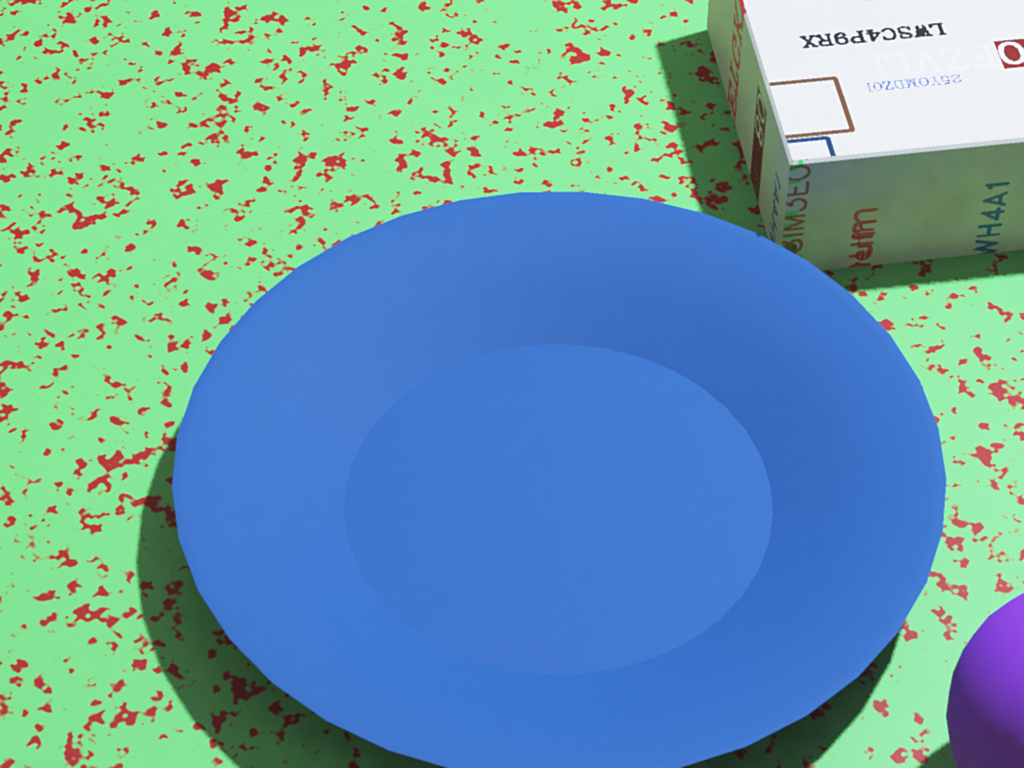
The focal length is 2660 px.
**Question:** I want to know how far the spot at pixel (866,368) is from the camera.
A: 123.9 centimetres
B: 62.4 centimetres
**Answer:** B

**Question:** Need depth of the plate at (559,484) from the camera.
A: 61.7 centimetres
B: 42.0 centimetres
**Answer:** A

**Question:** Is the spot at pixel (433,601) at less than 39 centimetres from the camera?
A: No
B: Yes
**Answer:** A

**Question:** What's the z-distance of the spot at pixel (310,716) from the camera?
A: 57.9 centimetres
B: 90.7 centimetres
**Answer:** A

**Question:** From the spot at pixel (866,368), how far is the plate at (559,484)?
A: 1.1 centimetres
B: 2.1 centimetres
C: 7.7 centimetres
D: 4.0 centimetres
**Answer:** C

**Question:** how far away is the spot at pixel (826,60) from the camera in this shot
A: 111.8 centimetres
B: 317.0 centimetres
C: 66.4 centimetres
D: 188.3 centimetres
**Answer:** C

